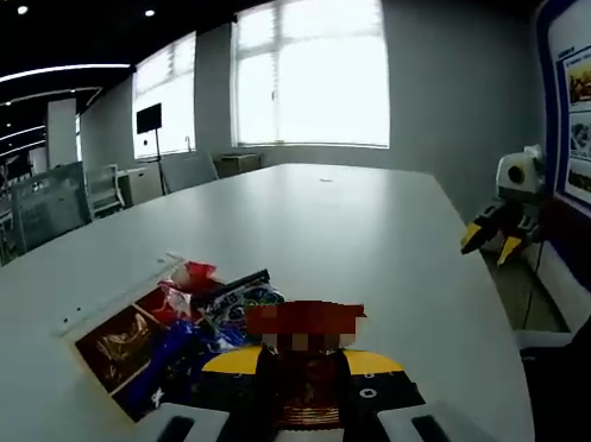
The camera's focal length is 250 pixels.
So how far away from us is the spot at (x=345, y=212) in this picture in millimetres? Leave out the unit.
Answer: 708
Check which of the spot at (x=261, y=354) and the spot at (x=371, y=296) is farther from the camera.
Answer: spot at (x=371, y=296)
Tell me if the spot at (x=491, y=137) is nearer to the camera than 700 mm.
Answer: no
